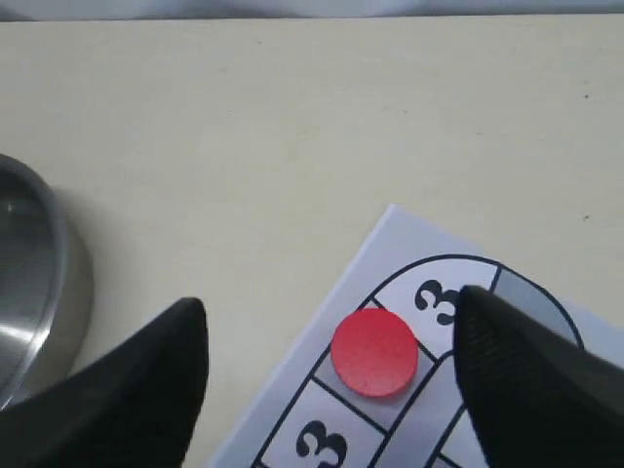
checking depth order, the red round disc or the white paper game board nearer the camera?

Looking at the red round disc and the white paper game board, the camera sits closer to the red round disc.

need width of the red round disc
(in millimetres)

To grasp the red round disc, the gripper must open about 33mm.

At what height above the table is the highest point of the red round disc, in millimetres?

Measured up from the table, the highest point of the red round disc is at 54mm.

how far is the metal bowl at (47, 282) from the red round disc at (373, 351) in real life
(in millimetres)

A string stretched from the red round disc at (373, 351) to the metal bowl at (47, 282) would measure 207mm.

